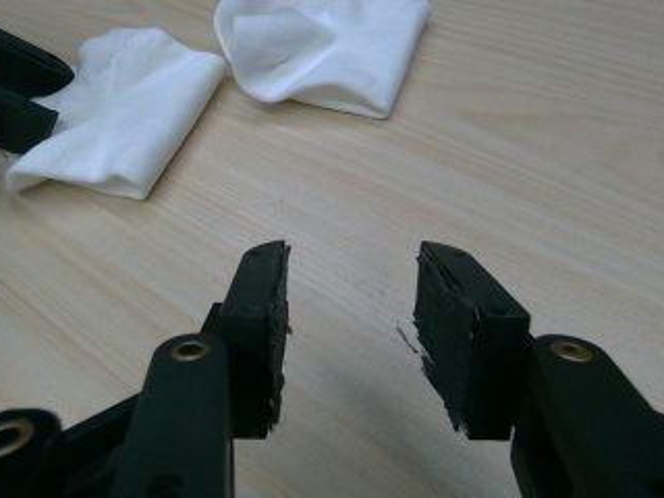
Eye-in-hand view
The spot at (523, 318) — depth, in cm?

7.1 centimetres.

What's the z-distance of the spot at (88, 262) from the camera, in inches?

6.4 inches.

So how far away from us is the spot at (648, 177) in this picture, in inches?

6.8 inches.

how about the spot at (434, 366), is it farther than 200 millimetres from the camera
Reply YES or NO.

NO.

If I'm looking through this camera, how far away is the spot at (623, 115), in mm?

192 millimetres.

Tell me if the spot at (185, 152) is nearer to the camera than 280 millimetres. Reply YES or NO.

YES.

